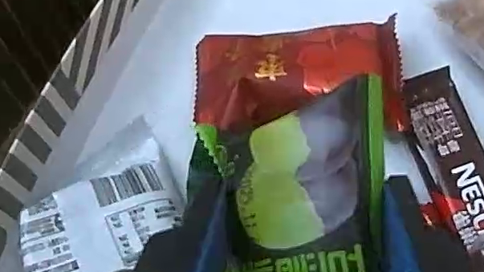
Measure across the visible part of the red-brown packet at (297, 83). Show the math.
Actual span: about 7.2 cm
Opposite edges: (196, 94), (400, 73)
Span in the image = sqrt((400 - 196)^2 + (94 - 73)^2) = 205 px
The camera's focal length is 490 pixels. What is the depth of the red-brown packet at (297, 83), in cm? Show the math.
Distance = focal length * actual span / span in the image = 490 * 7.2 / 205 = 17.2 cm
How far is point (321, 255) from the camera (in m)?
0.102
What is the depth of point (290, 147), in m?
0.111
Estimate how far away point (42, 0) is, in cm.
38.9
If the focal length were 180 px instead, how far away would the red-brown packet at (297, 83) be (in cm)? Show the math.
Distance = focal length * actual span / span in the image = 180 * 7.2 / 205 = 6.3 cm
